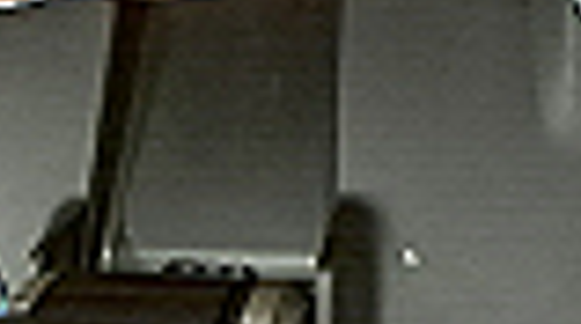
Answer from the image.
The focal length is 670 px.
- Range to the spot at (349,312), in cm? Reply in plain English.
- The camera sees the spot at (349,312) at a depth of 40.8 centimetres.
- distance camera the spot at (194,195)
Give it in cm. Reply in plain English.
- The camera sees the spot at (194,195) at a depth of 49.0 centimetres.
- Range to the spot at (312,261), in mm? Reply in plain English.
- In camera coordinates, the spot at (312,261) has a depth of 447 millimetres.
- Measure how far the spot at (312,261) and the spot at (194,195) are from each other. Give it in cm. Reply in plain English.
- The 3D distance between the spot at (312,261) and the spot at (194,195) comes to 10.5 centimetres.
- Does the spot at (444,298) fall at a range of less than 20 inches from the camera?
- Yes.
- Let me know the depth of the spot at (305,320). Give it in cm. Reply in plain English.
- The range from the camera to the spot at (305,320) is 37.1 centimetres.
